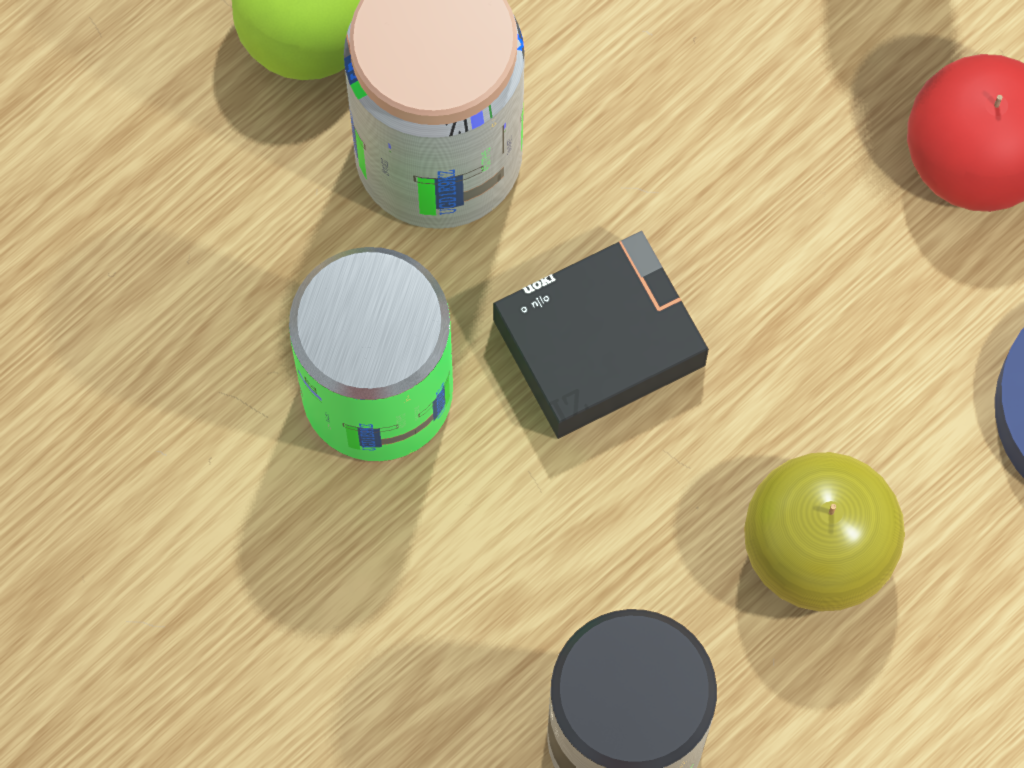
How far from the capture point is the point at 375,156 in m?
1.565

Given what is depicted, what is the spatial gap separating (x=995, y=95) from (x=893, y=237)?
95 millimetres

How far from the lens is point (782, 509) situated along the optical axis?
1523 millimetres

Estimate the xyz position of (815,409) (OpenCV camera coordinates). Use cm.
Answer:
(14.9, 1.3, 160.5)

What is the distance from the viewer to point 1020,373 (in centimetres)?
158.6

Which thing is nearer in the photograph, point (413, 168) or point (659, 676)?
point (659, 676)

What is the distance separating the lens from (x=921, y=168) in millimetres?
1602

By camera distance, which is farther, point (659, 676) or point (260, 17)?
point (260, 17)

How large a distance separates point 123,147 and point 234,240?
7.6cm

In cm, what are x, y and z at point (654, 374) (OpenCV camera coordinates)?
(6.9, -0.5, 158.1)

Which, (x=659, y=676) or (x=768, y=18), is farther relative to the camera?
(x=768, y=18)

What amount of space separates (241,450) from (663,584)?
0.707ft

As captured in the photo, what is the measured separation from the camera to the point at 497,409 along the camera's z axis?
63.16 inches

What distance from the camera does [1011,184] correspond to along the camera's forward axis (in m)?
1.585

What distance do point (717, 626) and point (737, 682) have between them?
2.9 cm

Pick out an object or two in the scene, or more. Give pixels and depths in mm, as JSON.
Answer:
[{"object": "box", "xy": [600, 334], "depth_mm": 1587}, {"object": "jar", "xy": [436, 106], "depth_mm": 1494}]

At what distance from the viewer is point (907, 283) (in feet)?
5.331

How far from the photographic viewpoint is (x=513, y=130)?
1562 mm
